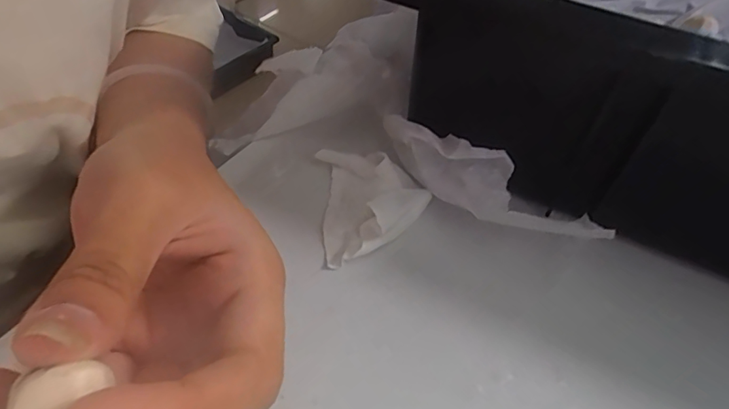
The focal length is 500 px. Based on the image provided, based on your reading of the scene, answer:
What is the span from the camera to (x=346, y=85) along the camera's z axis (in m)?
0.257

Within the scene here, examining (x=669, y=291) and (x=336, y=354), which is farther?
(x=669, y=291)

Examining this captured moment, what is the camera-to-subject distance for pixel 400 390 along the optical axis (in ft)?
0.554

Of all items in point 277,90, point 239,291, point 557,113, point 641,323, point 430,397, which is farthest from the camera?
point 277,90

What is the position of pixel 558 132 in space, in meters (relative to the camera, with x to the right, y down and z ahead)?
(0.078, -0.029, 0.199)

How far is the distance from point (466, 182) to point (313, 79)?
0.116 metres

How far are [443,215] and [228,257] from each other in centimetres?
10.1

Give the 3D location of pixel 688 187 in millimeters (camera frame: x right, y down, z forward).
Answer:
(143, -7, 219)

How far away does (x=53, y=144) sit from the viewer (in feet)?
0.728

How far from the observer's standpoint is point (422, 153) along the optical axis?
0.653ft

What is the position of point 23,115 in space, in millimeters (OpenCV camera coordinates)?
(-138, -36, 201)

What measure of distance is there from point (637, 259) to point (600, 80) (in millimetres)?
87

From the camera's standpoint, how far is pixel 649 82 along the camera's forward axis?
5.42 inches

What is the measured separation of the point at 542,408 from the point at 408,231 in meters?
0.080

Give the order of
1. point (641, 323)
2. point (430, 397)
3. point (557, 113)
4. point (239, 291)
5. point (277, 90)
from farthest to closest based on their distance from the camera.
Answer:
1. point (277, 90)
2. point (641, 323)
3. point (557, 113)
4. point (430, 397)
5. point (239, 291)

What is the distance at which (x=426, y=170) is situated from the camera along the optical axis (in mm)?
203

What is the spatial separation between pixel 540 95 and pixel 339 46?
0.126 metres

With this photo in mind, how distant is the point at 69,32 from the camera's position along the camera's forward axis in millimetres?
205

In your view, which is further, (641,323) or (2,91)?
(641,323)

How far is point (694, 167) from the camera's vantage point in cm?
19.9

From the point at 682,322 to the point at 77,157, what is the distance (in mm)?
286

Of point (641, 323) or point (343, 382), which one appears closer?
point (343, 382)

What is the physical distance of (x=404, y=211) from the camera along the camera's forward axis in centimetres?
20.3
